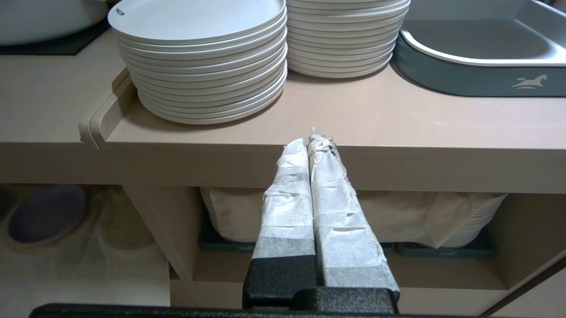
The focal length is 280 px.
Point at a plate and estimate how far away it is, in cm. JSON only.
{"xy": [158, 22], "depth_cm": 34.0}
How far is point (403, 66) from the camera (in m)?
0.484
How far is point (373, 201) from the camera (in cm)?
60.8
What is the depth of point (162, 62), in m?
0.322
